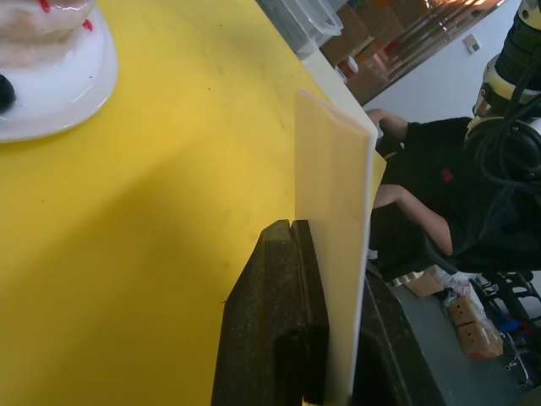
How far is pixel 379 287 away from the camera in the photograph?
6.6 cm

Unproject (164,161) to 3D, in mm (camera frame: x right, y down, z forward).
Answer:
(-47, -20, 145)

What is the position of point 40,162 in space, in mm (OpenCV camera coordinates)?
(-76, -14, 109)

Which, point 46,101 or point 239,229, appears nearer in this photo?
point 46,101

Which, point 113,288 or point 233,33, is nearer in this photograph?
point 113,288

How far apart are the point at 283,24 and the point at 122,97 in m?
0.323

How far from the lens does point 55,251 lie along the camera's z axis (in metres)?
0.096

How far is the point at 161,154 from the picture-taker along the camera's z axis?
0.478 ft

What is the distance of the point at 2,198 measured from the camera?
0.312 feet

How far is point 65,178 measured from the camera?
0.111 meters

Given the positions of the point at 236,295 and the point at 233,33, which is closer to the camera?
the point at 236,295

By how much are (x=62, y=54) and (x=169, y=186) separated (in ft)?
0.197

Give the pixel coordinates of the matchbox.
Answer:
[332, 211]

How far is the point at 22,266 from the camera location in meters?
0.088

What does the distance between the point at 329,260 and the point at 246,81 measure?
0.707 ft

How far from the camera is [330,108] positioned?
69 millimetres

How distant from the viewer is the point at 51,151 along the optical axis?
0.370ft
